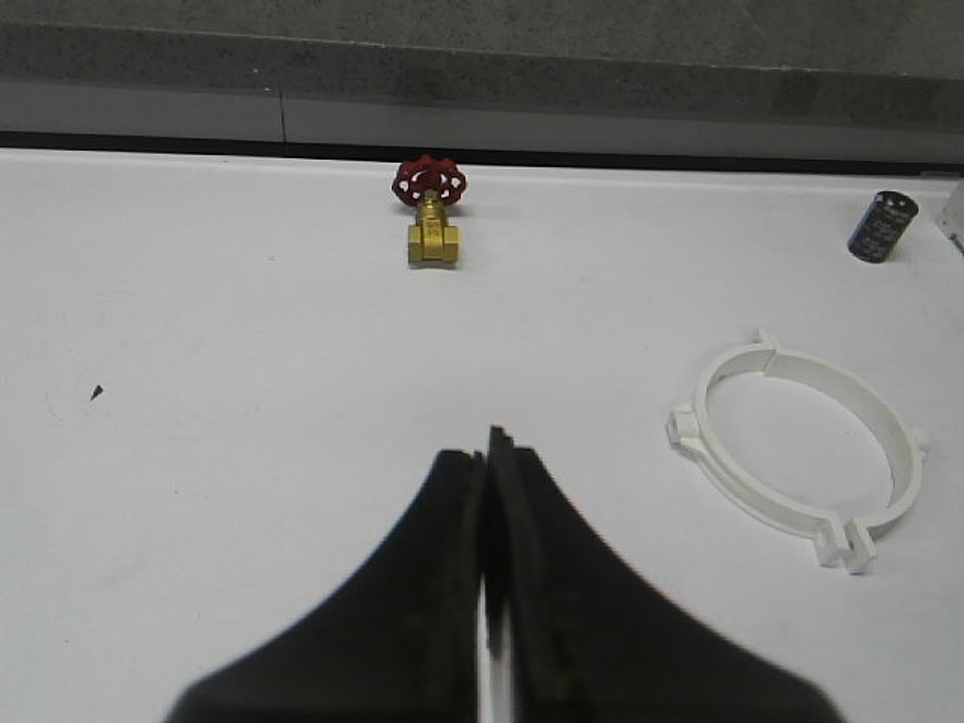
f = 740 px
- Width across the small black cylinder at (892, 211), please.
- approx. 1.1 inches
- How far does the small black cylinder at (892, 211) lie from the point of view of this shot?
- approx. 20.4 inches
